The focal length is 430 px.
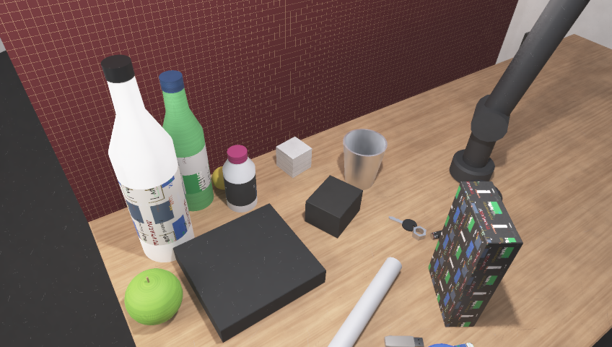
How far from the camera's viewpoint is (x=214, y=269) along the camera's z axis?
0.586 m

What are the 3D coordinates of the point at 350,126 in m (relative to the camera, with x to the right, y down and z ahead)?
(0.091, -0.097, 0.887)

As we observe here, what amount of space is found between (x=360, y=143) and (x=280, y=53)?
1.107ft

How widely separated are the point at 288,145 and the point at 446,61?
31.44 inches

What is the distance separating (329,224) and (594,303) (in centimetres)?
38.5

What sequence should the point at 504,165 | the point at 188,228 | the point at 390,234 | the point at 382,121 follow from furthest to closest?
1. the point at 382,121
2. the point at 504,165
3. the point at 390,234
4. the point at 188,228

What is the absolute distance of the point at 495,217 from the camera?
474 mm

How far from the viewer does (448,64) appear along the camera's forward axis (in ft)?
4.449

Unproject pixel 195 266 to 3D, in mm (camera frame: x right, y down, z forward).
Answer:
(-151, 127, 589)

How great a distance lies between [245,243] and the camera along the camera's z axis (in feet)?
2.035

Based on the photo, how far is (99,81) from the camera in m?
0.772

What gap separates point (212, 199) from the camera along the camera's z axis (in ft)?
2.359

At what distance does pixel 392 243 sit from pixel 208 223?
29.2cm

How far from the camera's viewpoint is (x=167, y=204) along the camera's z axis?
559 millimetres

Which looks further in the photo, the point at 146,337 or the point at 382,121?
the point at 382,121

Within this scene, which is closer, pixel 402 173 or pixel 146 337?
pixel 146 337

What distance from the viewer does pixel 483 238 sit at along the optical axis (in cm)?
45.5
